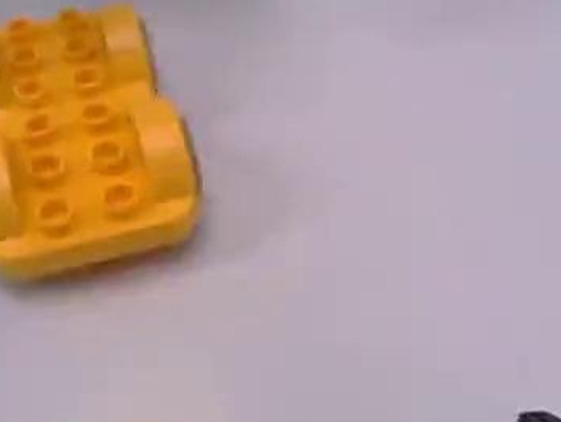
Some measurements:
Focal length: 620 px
In this picture, how far from the camera is pixel (53,234)? Use centimetres. Answer in JSON.
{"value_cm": 14.3}

What depth would a depth sensor at the camera report for pixel (498,202)? Use centimetres. Answer in JSON.
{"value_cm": 19.0}

Is pixel (412,360) less than 26 cm out from the lens? Answer in JSON.
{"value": true}

